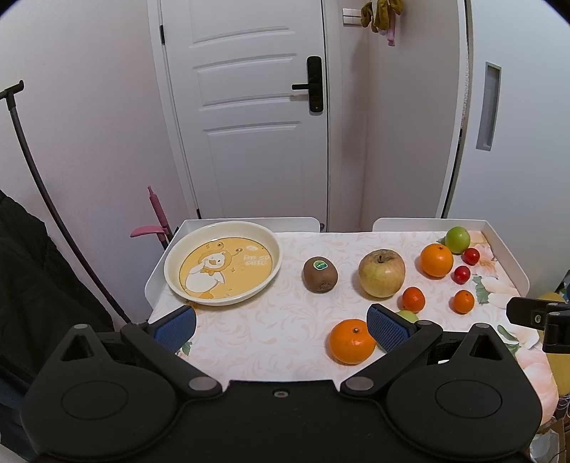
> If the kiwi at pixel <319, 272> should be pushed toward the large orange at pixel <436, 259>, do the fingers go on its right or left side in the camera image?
left
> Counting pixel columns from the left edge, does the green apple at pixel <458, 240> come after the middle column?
yes
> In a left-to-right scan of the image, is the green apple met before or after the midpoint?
after
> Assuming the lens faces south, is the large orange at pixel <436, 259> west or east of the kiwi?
west
